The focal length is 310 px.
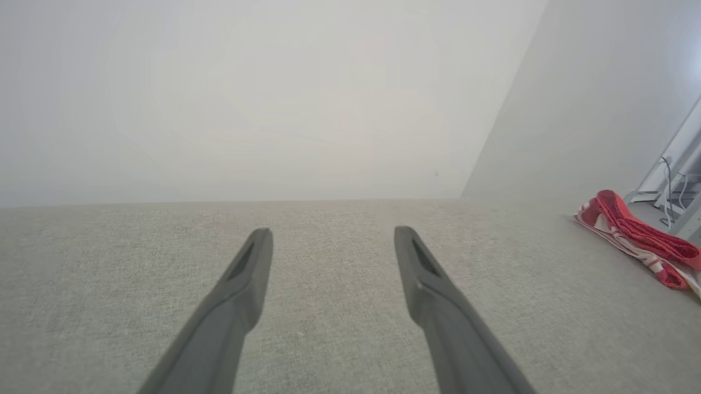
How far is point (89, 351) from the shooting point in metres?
0.154

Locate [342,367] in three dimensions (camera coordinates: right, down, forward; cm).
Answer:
(-0.5, 9.5, 17.3)

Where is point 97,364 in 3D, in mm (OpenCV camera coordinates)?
(-130, 87, 149)

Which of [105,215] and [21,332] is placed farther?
[105,215]

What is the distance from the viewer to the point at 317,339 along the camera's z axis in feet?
0.605

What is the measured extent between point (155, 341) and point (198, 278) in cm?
4.8

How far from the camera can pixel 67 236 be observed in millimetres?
223

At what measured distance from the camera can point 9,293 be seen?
0.566 ft

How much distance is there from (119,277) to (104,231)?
63 millimetres

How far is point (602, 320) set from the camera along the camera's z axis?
242 mm

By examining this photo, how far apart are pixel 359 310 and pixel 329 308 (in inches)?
0.79

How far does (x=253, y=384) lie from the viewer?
0.157 meters

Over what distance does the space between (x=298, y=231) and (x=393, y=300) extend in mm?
100

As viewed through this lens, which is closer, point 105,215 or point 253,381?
point 253,381

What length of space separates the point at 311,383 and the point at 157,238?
0.165m

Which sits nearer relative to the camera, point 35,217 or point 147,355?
point 147,355

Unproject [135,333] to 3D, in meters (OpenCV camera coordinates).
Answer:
(-0.121, 0.077, 0.167)

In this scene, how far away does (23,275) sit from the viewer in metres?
0.186

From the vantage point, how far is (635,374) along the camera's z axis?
0.679ft

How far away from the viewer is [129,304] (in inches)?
7.13

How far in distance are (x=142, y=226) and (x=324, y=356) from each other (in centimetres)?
18.4
